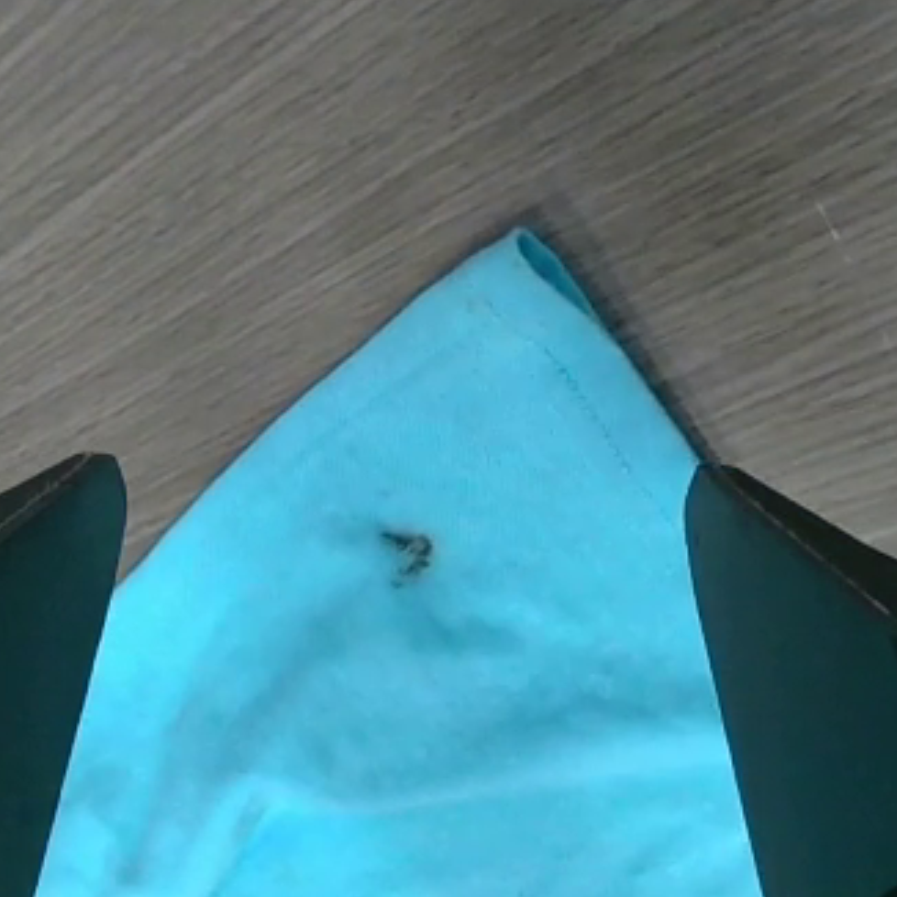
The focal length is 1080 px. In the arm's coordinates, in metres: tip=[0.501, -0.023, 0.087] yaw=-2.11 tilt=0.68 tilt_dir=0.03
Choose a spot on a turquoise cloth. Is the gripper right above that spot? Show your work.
Turquoise cloth: at (403, 769)
Spot straight below the gripper: (530, 363)
Gap right in the image ≈ -0.028 m
Gap up in the image ≈ -0.104 m
Image right, in the arm's axes = (cos(yaw), sin(yaw)) = (cos(-2.11), sin(-2.11)) = (-0.513, -0.858)
Image up, in the arm's axes = (-sin(yaw), cos(yaw)) = (0.858, -0.513)
Move = gap right × image right + gap up × image up = -0.028 × (-0.513, -0.858) + (-0.104) × (0.858, -0.513) = (-0.075, 0.077) m
New position = tip + move = (0.501, -0.023) + (-0.075, 0.077) = (0.426, 0.054) m
Length of the move = √((-0.075)² + 0.077²) = 0.107 m
Lined up (within 0.02 m)? 0.107 ≥ 0.02, so no
